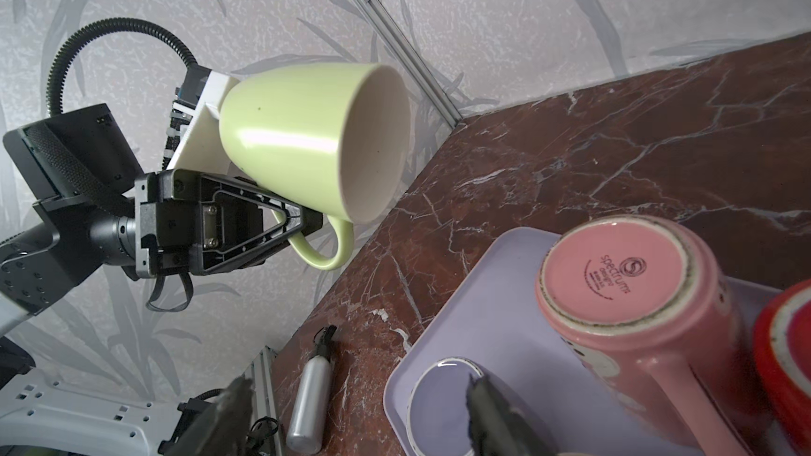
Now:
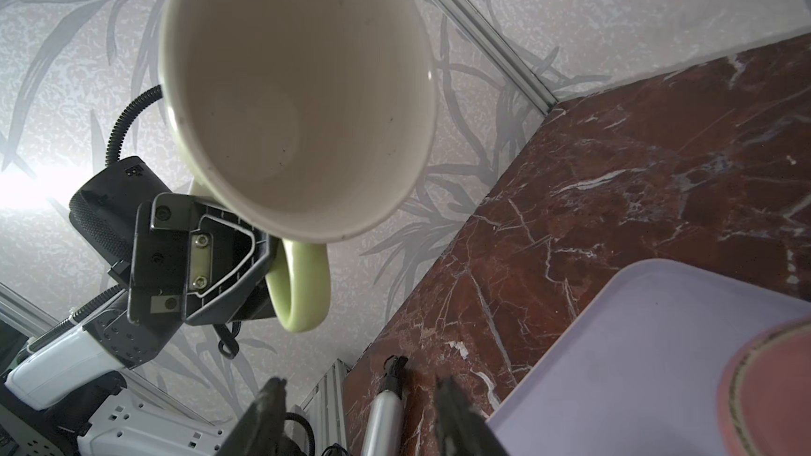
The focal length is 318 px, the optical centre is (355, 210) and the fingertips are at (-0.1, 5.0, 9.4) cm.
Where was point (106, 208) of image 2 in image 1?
[71, 150]
